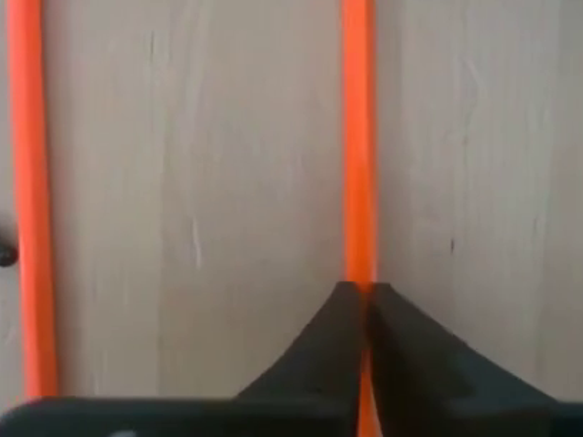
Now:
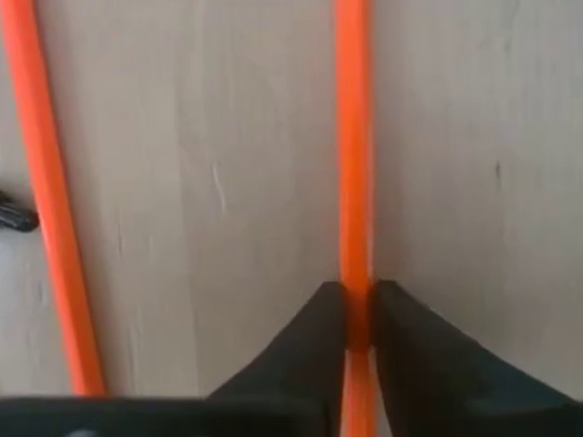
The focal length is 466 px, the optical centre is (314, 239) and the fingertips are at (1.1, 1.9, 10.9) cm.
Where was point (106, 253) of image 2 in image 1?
[79, 296]
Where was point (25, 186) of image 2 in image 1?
[9, 224]
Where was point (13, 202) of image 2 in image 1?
out of view
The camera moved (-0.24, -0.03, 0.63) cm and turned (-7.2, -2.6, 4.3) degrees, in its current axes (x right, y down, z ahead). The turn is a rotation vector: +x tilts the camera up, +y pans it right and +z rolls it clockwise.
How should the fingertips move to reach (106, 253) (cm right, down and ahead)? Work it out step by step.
Same point in image 1: (79, 296)
Lens distortion: small
Corrected for the turn = (79, 296) rotated by (7.2, 2.6, -4.3) degrees = (110, 253)
Parallax in x = 110 − 106 = 4 px, too small to triangulate
Depth ≈ 9.5 cm
Right of the camera = (x − centre x) × depth ÷ focal length = (106 − 314) × 9.5 ÷ 466 = -4.2 cm
Down from the camera = (y − centre y) × depth ÷ focal length = (253 − 239) × 9.5 ÷ 466 = 0.3 cm
From the fingertips = (right, down, depth) − fingertips = (-4.2, 0.3, 9.5) − (1.1, 1.9, 10.9) = (-5.3, -1.6, -1.4) cm
Between the fingers? no
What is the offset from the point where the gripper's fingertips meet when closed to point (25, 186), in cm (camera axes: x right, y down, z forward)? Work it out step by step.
Same point in image 1: (9, 224)
Lens distortion: small
Corrected for the turn = (9, 224) rotated by (7.2, 2.6, -4.3) degrees = (33, 188)
Parallax in x = 33 − 25 = 8 px, too small to triangulate
Depth ≈ 9.4 cm
Right of the camera = (x − centre x) × depth ÷ focal length = (25 − 314) × 9.4 ÷ 466 = -5.8 cm
Down from the camera = (y − centre y) × depth ÷ focal length = (186 − 239) × 9.4 ÷ 466 = -1.1 cm
From the fingertips = (right, down, depth) − fingertips = (-5.8, -1.1, 9.4) − (1.1, 1.9, 10.9) = (-6.9, -3.0, -1.5) cm
Between the fingers? no
